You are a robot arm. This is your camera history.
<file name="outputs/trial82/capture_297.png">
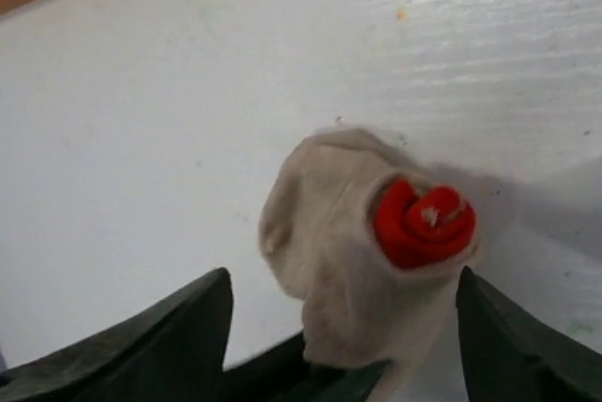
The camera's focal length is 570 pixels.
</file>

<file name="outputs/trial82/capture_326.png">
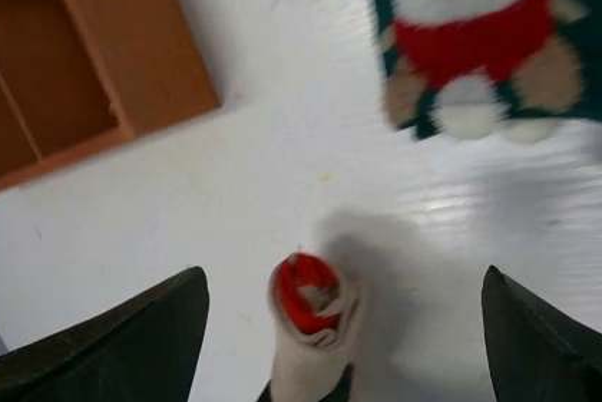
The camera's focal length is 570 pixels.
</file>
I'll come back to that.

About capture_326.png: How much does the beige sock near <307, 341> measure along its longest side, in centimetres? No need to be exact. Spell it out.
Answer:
Six centimetres.
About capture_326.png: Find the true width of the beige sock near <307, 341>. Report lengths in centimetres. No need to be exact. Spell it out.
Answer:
Three centimetres.
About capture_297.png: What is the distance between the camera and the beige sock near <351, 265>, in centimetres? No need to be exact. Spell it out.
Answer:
Sixteen centimetres.
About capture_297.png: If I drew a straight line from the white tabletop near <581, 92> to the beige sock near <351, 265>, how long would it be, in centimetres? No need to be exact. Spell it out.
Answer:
Eight centimetres.
